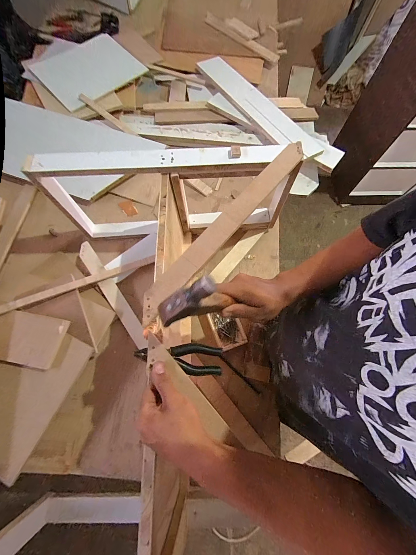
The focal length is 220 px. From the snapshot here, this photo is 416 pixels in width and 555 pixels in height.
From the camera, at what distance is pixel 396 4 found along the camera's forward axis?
1.404 metres

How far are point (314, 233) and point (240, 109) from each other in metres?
0.960

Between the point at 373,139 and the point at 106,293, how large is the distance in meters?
1.582

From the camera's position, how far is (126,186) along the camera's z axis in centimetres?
78.7

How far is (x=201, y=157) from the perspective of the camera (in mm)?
482

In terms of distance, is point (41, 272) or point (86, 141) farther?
point (86, 141)

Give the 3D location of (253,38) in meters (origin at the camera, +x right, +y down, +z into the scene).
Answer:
(0.197, -1.030, 0.971)

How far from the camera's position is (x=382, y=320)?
0.232 m

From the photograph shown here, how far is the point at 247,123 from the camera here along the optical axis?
845 millimetres

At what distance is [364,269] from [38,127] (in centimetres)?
113.9

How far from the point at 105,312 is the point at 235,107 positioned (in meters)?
0.864

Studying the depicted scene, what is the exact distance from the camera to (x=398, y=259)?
24.2 centimetres

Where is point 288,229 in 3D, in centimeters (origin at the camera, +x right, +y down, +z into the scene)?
(53.7, -31.9, 147.5)

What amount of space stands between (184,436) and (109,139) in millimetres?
948

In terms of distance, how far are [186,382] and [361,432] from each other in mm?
217

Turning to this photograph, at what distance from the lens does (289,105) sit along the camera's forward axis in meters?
0.904

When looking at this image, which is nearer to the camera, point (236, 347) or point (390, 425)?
point (390, 425)

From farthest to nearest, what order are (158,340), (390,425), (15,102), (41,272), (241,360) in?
(15,102) > (41,272) > (241,360) > (158,340) > (390,425)

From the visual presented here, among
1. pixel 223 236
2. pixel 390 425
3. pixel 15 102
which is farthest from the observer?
pixel 15 102

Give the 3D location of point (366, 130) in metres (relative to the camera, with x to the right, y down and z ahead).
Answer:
(0.871, -0.804, 1.214)

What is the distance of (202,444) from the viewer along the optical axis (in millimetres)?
255

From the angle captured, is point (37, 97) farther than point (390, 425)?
Yes

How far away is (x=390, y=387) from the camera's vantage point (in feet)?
0.701
